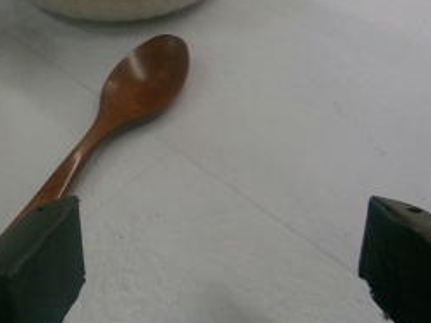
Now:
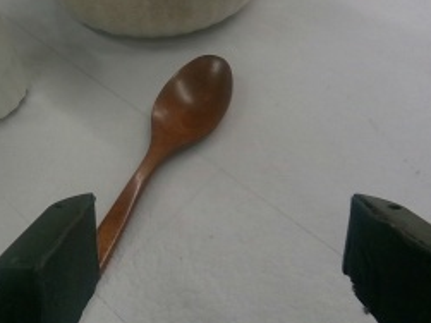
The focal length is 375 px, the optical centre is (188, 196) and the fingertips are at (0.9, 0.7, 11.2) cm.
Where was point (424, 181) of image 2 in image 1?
[390, 161]
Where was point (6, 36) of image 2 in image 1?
out of view
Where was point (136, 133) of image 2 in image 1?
[84, 111]
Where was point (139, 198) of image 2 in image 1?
[79, 172]
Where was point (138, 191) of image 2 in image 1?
[77, 164]
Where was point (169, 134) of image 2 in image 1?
[118, 109]
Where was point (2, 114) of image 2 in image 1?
out of view
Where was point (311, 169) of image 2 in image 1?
[271, 148]
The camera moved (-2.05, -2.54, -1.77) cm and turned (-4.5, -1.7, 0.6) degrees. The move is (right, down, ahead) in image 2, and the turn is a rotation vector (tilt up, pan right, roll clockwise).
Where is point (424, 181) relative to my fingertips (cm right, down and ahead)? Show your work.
In image 1: (390, 161)
Lens distortion: small
With the camera's turn undone = (390, 161) rotated by (4.5, 1.7, -0.6) degrees = (406, 128)
Shift in y = 128 - 181 = -53 px
Pixels from centre = 128 - 196 = -68 px
Depth = (focal length × move down - pixels from centre × move ahead) / shift = (375 × (-2.54) - (-68) × (-1.77)) / (-53) = (-952.5 - 120.36) / (-53) = -1072.86 / (-53) = 20.2 cm
Right of the camera ≈ 12.9 cm
Down from the camera ≈ -0.9 cm
From the fingertips = (right, down, depth) - fingertips = (12.9, -0.9, 20.2) - (0.9, 0.7, 11.2) = (12.0, -1.6, 9.0) cm
Between the fingers? no
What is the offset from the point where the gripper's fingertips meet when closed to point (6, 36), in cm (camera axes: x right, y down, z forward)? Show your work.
In image 1: out of view, so can't triangulate
Depth ≈ 20.5 cm
Right of the camera ≈ -10.1 cm
Down from the camera ≈ -8.8 cm
From the fingertips = (right, down, depth) - fingertips = (-10.1, -8.8, 20.5) - (0.9, 0.7, 11.2) = (-11.0, -9.5, 9.3) cm
Between the fingers? no
